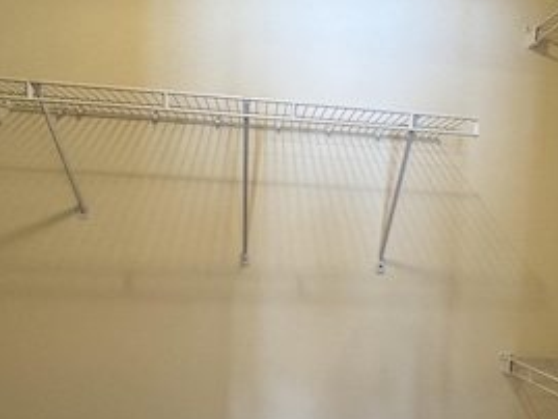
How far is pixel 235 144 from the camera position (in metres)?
1.60

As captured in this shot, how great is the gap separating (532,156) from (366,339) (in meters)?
0.88

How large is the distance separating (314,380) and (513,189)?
0.98m

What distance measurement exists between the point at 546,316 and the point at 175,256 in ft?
4.38

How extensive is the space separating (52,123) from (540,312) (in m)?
1.68

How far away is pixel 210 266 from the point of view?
1.57 meters

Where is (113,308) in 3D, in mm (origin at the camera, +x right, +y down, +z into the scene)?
(-518, 341, 1562)

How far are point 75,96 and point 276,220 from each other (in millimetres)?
716

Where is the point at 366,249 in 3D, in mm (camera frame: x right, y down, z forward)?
(316, 154, 1574)

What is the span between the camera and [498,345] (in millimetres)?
1525

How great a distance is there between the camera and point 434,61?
164cm

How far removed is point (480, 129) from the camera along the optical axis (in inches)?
63.6

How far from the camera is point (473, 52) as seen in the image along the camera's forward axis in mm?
1648

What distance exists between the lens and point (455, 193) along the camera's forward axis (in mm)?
1594

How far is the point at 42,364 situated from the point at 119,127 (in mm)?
790

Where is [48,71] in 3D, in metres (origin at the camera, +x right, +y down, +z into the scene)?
(-0.67, -0.38, 1.63)

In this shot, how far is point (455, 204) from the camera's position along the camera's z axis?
62.6 inches

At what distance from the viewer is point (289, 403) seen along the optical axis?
151cm
